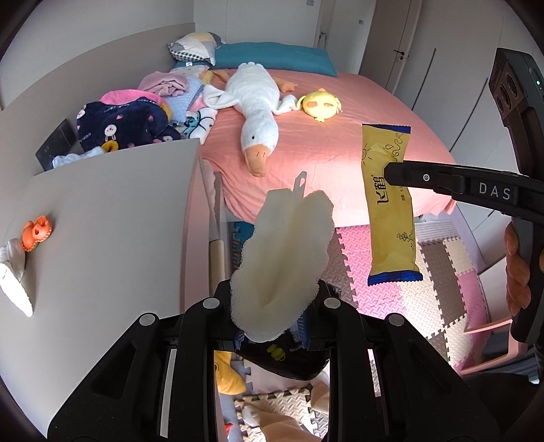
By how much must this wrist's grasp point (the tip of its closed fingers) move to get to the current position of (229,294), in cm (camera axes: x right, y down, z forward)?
(-1.9, -0.1, -4.5)

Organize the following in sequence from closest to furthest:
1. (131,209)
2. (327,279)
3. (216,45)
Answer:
(131,209) < (327,279) < (216,45)

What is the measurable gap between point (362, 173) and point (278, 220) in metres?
0.10

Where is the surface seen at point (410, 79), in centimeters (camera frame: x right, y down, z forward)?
(160.6, -161.2, 166.2)

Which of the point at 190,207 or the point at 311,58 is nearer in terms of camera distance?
the point at 190,207

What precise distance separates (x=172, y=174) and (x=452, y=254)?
1.69m

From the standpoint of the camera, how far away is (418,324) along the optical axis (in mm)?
813

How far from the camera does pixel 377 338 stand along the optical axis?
2.50 inches

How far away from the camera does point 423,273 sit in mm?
996

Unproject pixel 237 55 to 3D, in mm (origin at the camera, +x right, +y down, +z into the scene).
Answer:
(-293, -1322, 1328)

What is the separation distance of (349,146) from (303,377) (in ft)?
3.00

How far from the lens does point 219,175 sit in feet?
2.35

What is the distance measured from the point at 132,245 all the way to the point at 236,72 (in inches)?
42.33

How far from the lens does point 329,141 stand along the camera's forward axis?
84.5 cm

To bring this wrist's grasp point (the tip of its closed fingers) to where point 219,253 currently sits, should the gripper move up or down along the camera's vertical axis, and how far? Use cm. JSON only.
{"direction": "down", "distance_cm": 6.3}

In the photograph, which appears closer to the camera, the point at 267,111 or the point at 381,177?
the point at 381,177

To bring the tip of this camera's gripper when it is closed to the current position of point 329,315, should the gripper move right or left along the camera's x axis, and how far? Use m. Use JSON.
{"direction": "right", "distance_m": 0.022}

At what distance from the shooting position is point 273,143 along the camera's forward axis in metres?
0.70

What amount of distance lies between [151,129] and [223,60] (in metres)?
1.35

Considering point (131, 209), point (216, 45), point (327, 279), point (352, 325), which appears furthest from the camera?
point (216, 45)

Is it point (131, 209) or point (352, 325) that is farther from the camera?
point (131, 209)

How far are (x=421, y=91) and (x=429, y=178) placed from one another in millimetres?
2541

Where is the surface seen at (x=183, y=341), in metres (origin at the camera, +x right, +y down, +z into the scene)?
(-0.030, 0.041, 0.056)

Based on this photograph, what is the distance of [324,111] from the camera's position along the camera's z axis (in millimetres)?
922

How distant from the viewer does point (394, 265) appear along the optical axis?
13.0 centimetres

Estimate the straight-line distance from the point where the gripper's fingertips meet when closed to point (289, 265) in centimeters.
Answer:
4.9

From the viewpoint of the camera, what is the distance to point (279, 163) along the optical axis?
0.76m
